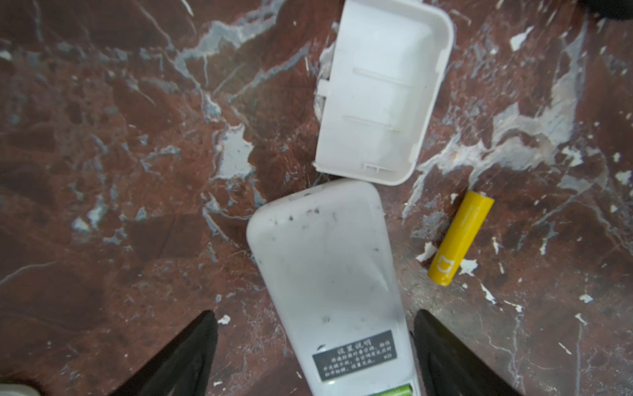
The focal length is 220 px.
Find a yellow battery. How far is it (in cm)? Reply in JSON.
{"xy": [475, 207], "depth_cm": 9.6}
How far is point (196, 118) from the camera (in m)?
0.085
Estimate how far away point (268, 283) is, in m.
0.089
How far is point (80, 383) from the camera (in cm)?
11.7
